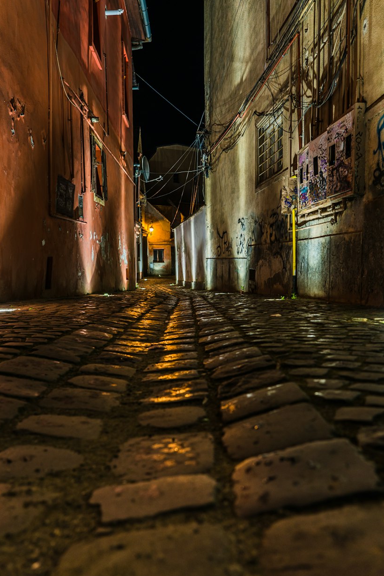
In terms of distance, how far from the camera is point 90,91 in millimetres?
9738

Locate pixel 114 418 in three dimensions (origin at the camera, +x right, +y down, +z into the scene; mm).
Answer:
(-302, 507, 1587)

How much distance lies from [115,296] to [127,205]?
6548mm

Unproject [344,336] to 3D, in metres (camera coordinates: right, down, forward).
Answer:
(1.10, 0.35, 3.02)

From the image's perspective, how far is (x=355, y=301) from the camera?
604 cm

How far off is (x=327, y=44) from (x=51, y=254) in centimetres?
563

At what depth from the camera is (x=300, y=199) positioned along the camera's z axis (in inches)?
301

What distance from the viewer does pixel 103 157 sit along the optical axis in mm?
10866

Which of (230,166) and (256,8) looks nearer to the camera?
(256,8)

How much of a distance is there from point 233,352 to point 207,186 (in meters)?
13.9

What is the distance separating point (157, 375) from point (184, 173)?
3621 cm

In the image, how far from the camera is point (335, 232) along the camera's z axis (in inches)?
259

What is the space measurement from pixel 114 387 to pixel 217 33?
15315 millimetres

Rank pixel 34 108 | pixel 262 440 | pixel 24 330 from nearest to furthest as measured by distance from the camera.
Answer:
1. pixel 262 440
2. pixel 24 330
3. pixel 34 108

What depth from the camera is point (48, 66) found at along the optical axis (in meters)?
6.98

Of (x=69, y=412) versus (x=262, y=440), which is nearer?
(x=262, y=440)

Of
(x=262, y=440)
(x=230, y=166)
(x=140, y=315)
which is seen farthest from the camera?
(x=230, y=166)

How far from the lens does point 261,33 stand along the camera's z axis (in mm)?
10057

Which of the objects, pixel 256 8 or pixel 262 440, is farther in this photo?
pixel 256 8

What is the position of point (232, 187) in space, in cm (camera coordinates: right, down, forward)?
(120, -299, 1258)

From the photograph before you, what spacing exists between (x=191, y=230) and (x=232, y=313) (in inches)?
586

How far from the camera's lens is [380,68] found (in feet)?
17.7

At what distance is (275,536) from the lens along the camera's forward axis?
32.4 inches
